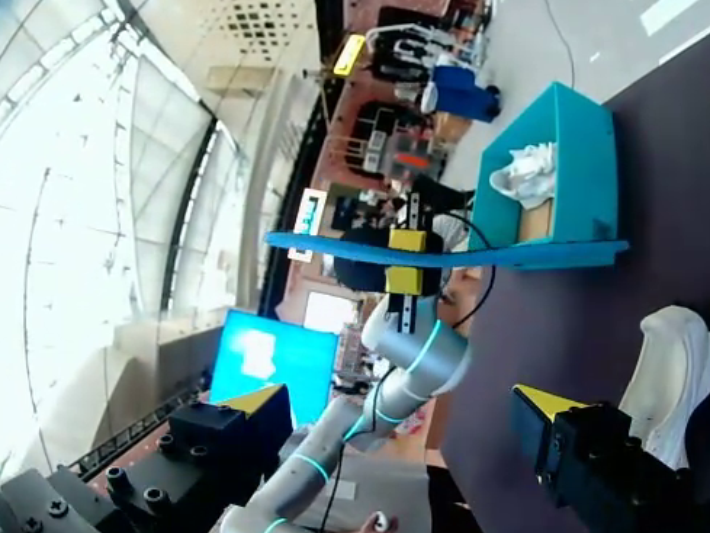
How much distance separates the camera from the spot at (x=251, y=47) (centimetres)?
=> roughly 489 centimetres
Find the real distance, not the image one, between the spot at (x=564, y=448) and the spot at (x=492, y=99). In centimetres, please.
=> roughly 384 centimetres
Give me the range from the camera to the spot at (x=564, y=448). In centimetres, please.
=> roughly 6 centimetres
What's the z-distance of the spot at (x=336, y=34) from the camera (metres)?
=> roughly 5.49 metres
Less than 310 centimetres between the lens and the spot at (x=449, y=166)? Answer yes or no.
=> no
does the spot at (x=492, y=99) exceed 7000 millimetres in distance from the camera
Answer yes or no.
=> no
